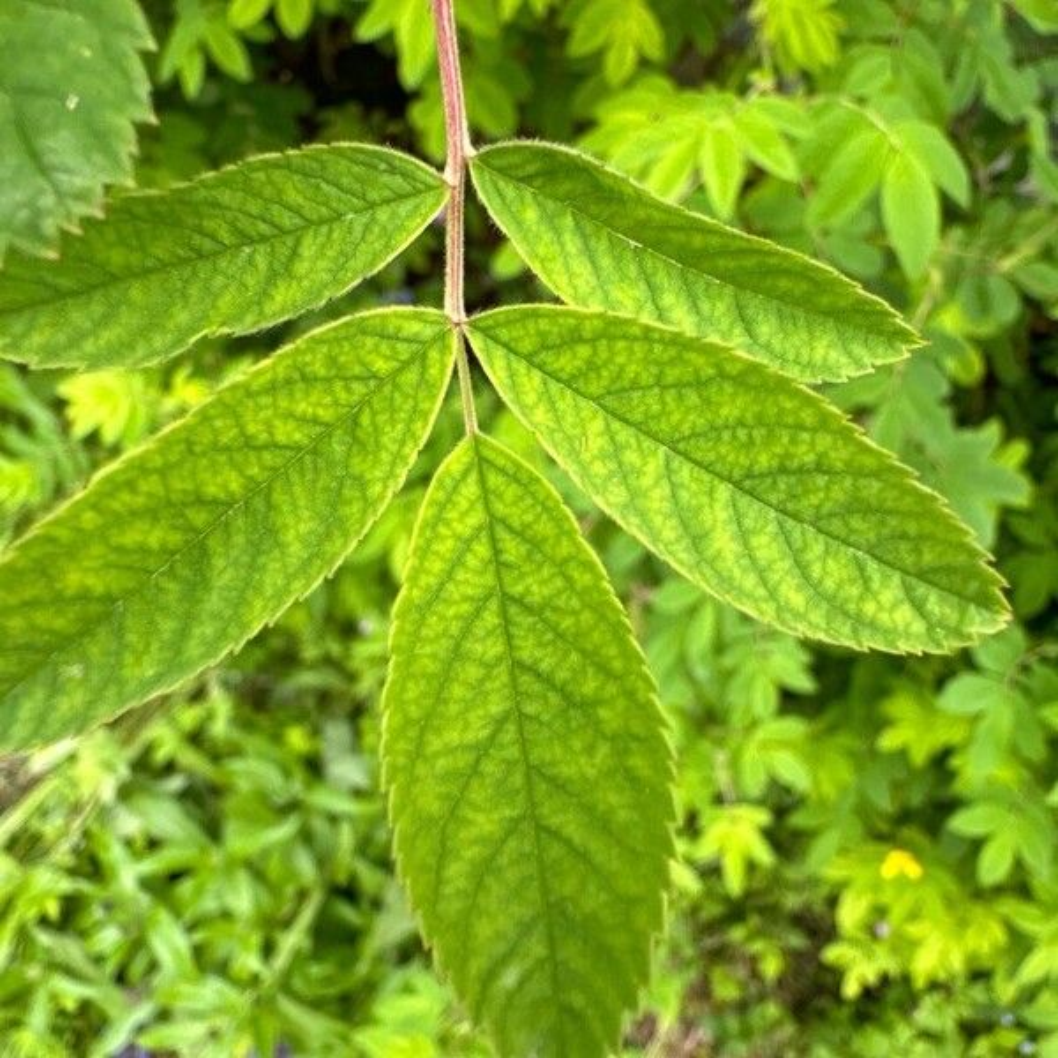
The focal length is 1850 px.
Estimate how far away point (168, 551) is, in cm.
13.1
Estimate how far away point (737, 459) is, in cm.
13.7
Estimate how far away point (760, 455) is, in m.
0.137
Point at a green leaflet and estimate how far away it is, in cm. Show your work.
Pixel: (526, 764)
Edges: (478, 436), (563, 1055)
Apparent size = sqrt((563 - 478)**2 + (1055 - 436)**2) = 625 px
True size ~ 4.5 cm
Depth = focal length * true size / apparent size = 1850 * 4.5 / 625 = 13.3 cm
